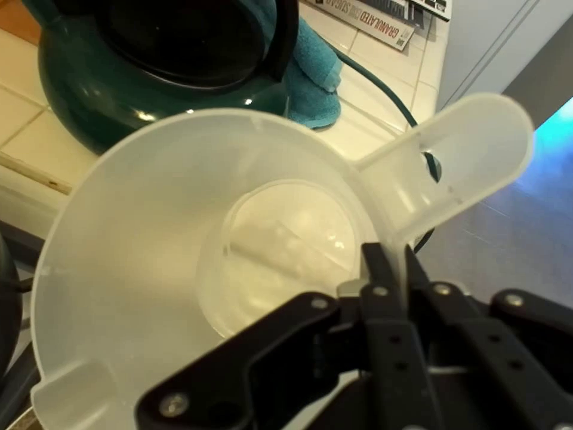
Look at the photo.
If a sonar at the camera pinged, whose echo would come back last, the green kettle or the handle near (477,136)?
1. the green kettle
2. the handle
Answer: 1
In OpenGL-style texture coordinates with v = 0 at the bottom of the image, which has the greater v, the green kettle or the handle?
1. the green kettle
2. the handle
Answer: 1
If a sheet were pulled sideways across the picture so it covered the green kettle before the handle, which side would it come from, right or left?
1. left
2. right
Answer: 1
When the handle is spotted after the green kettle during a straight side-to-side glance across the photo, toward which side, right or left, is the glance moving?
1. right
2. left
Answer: 1
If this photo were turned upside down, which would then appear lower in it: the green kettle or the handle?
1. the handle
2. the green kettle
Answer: 2
